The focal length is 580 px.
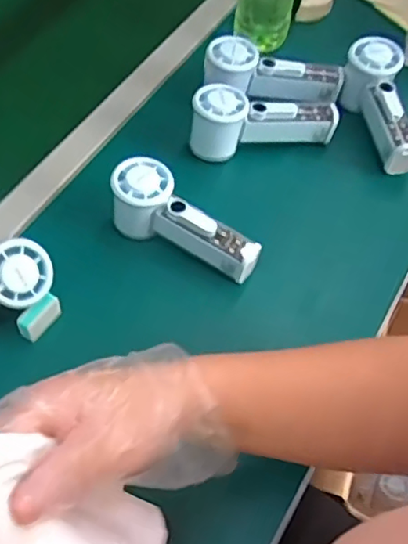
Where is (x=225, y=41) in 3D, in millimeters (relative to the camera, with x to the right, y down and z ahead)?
(19, -246, 669)

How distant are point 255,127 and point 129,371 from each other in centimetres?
39.4

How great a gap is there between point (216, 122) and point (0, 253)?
0.854 feet

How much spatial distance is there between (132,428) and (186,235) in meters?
0.273

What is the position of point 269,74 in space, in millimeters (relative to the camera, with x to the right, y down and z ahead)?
(67, -212, 679)

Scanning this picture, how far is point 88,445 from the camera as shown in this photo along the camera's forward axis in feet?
0.922

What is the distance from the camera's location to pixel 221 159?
64.5cm

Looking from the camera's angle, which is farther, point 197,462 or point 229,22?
point 229,22

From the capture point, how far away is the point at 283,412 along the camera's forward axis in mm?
358

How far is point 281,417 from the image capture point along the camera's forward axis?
0.358 meters

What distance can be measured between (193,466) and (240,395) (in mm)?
53

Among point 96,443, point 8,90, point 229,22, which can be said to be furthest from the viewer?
point 8,90

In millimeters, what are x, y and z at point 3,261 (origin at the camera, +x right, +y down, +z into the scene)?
(-167, -8, 466)

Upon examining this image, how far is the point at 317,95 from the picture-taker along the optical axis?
2.302 feet

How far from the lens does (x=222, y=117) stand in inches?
23.76

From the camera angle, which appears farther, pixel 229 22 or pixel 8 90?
pixel 8 90

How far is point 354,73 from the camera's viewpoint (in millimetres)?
677

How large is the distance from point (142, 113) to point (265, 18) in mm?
195

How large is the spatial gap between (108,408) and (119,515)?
3.11 inches

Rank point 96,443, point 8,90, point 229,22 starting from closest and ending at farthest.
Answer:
1. point 96,443
2. point 229,22
3. point 8,90

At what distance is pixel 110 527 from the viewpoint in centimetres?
31.3

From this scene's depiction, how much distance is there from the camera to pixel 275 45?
78.3 centimetres
